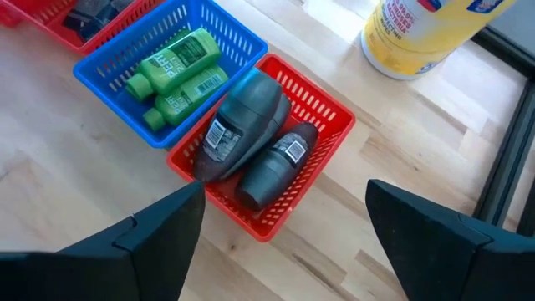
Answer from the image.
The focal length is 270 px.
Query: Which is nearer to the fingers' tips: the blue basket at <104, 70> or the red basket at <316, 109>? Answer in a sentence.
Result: Given the blue basket at <104, 70> and the red basket at <316, 109>, the closer one to the gripper is the red basket.
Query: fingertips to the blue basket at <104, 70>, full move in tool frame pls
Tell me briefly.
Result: Move 0.170 m left, 0.034 m up and 0.181 m forward.
